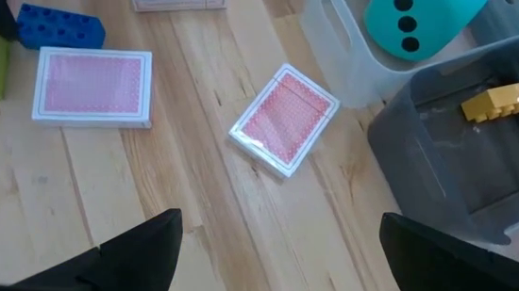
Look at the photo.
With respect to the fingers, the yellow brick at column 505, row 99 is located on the right.
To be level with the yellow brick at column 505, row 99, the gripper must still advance 20.1cm.
